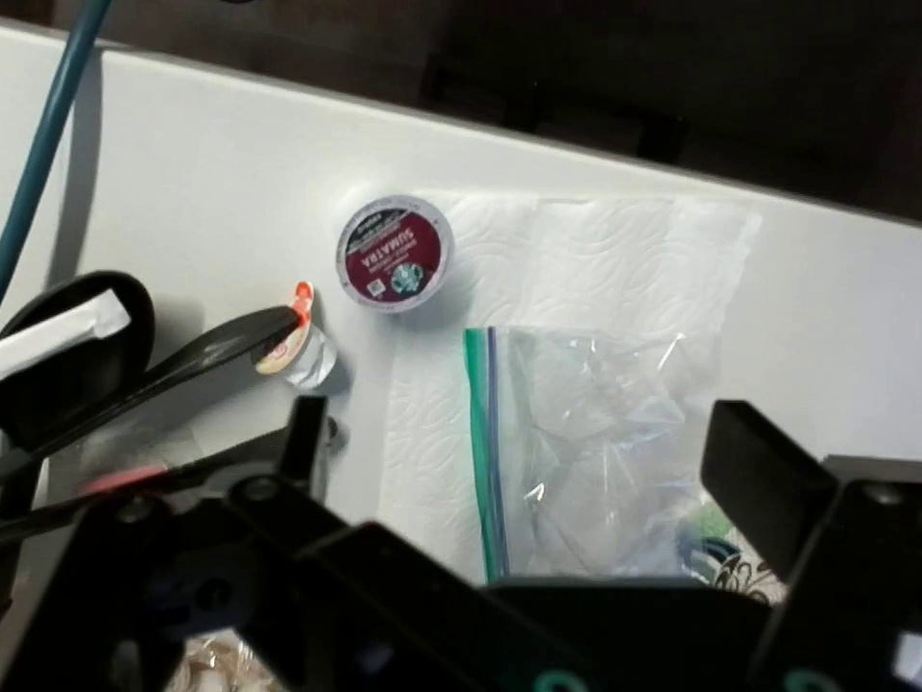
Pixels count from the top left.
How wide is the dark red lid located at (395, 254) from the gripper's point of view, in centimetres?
4.8 cm
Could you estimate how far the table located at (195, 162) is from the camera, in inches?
11.6 in
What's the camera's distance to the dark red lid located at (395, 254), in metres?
0.294 m
